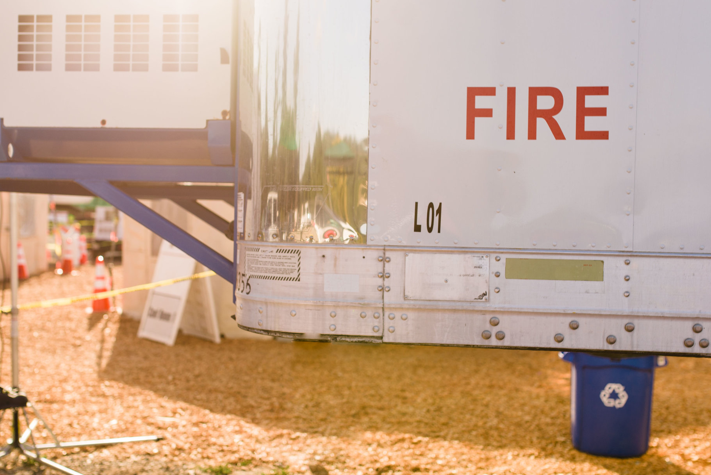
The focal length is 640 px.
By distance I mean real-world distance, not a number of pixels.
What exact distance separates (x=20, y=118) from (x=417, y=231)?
2.17 metres

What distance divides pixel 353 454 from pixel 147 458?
1.51 metres

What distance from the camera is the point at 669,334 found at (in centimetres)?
234

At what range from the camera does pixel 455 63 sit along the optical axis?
2.38 metres

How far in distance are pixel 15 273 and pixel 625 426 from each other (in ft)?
15.0

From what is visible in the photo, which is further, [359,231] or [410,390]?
[410,390]

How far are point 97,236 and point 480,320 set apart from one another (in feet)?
63.5

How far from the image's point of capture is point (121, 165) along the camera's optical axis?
3.32 meters

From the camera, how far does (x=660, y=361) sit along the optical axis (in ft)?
15.2

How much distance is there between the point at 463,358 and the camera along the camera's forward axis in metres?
7.99

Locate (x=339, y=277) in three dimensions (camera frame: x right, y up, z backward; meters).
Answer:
(-0.06, -0.15, -2.42)

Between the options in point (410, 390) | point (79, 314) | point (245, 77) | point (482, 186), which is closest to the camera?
point (482, 186)

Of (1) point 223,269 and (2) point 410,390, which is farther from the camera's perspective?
(2) point 410,390

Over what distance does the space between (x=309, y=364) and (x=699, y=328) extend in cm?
552

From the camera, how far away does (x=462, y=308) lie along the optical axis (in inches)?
93.7

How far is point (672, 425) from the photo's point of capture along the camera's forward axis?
561cm

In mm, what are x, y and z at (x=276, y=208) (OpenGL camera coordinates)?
(-308, 111, -2487)

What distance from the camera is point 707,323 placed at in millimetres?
2325

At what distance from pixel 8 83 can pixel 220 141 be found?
1147 millimetres

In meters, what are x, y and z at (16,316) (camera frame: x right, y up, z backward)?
(-2.55, -0.60, -4.73)

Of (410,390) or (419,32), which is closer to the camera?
(419,32)

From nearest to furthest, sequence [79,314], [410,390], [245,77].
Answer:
[245,77], [410,390], [79,314]

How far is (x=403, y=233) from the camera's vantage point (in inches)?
94.3
